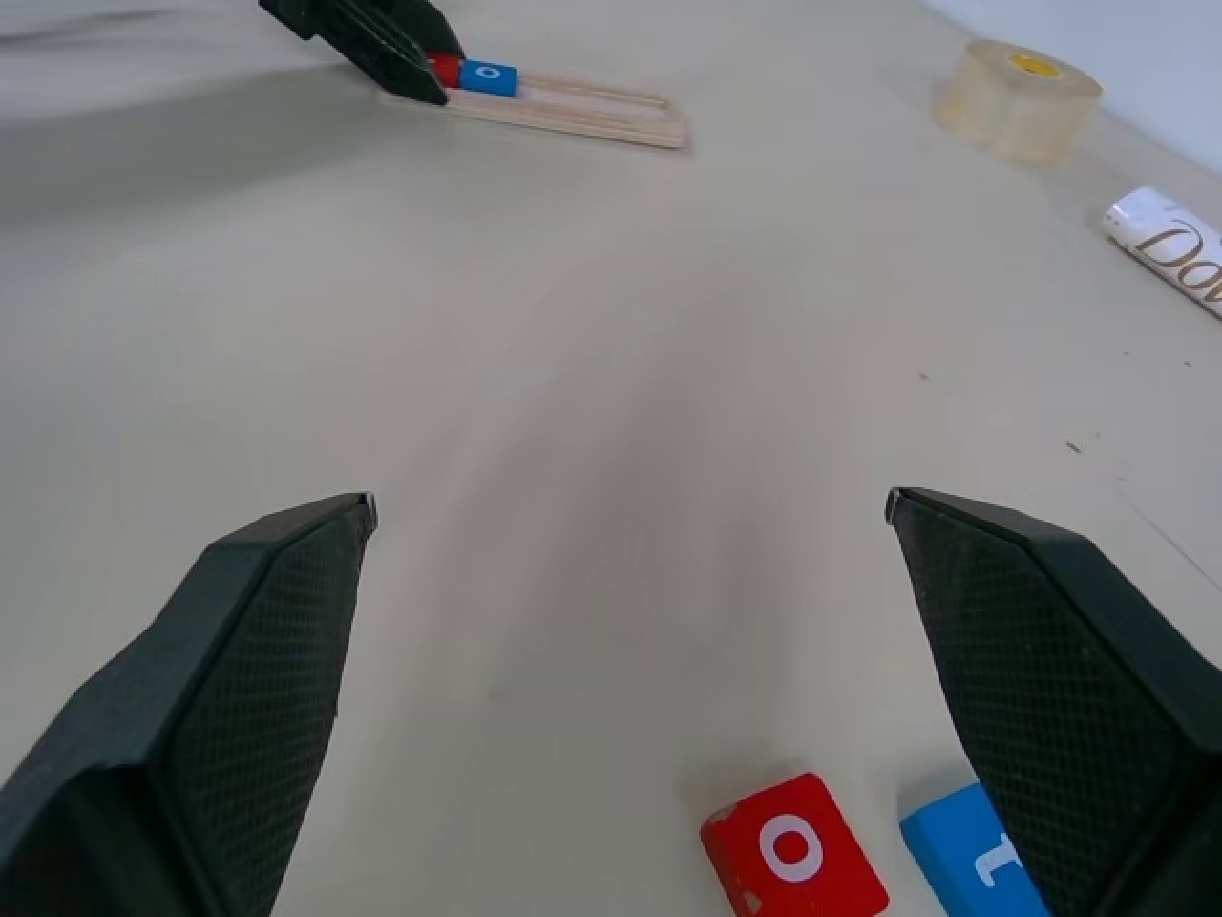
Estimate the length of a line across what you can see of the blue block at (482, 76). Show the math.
True size ~ 2.9 cm
Edge pixels: (460, 73), (517, 82)
Size in pixels = sqrt((517 - 460)**2 + (82 - 73)**2) = 58 px
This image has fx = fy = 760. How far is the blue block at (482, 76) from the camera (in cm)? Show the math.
Distance from the camera = focal length * true size / size in pixels = 760 * 2.9 / 58 = 38.0 cm
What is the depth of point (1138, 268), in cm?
40.2
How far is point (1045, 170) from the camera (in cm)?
48.4
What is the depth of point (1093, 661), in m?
0.063
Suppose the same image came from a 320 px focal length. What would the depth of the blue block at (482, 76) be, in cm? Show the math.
Distance from the camera = focal length * true size / size in pixels = 320 * 2.9 / 58 = 16.0 cm
